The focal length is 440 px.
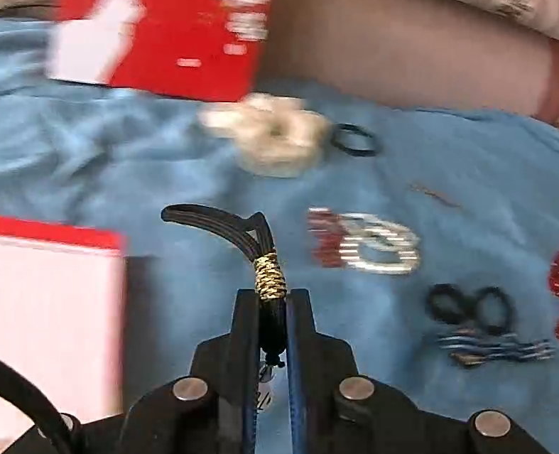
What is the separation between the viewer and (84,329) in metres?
0.277

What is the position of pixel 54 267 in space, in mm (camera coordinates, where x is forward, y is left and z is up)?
(298, 169, -33)

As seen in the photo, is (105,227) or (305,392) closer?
(305,392)

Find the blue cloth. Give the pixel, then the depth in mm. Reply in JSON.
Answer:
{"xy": [8, 112], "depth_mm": 386}

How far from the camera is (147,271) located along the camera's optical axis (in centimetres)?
32.6

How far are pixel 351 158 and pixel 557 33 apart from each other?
437 mm

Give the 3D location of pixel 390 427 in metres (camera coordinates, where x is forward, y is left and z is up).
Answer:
(0.066, -0.018, -0.034)

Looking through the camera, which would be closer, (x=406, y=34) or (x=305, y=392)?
(x=305, y=392)

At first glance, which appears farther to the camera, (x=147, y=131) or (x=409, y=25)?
(x=409, y=25)

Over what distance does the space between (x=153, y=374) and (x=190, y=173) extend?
198 mm

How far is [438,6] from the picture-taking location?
54.3 centimetres

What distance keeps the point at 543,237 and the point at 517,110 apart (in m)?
0.298

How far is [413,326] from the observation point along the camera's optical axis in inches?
14.32

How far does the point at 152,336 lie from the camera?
11.66 inches

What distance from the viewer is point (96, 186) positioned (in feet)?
1.208

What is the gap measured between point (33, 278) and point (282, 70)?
429mm

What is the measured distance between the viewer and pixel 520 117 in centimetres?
66.2

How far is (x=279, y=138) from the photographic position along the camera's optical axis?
0.439 meters
